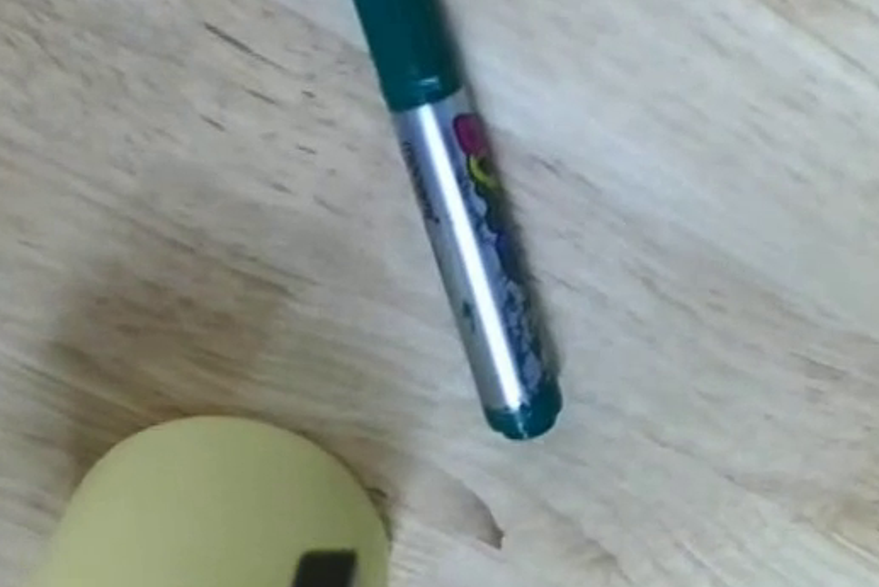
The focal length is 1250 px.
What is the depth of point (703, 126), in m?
0.279
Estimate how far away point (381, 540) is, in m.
0.321
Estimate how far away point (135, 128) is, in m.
0.280
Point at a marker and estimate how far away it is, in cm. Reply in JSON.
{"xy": [463, 189], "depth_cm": 26.9}
